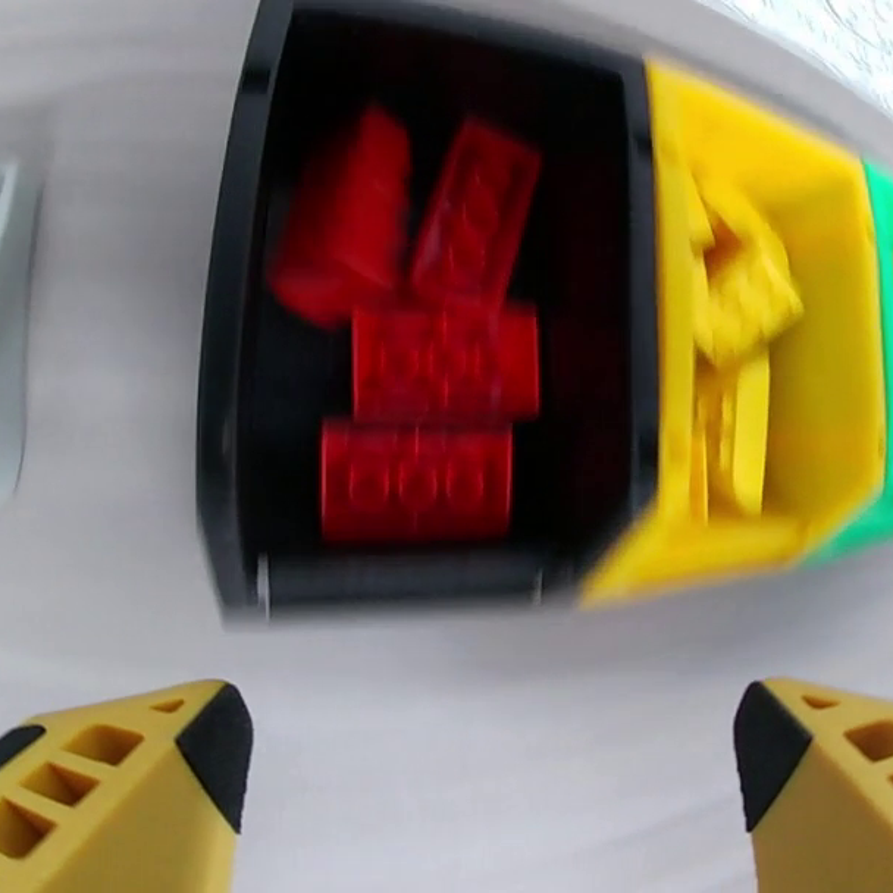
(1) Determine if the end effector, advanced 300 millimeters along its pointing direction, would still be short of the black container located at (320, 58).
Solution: no
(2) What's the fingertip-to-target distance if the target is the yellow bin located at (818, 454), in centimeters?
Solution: around 20.7 centimeters
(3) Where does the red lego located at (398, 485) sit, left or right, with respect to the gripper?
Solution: left
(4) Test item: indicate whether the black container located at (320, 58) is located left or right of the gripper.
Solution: left
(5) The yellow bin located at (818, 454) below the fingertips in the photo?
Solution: no
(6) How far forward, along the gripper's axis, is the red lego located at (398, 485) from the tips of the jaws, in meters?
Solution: around 0.106 meters
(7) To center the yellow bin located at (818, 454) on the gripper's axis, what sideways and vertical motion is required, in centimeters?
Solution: right 14.6 centimeters / down 2.9 centimeters
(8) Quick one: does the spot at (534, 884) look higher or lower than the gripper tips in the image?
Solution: lower
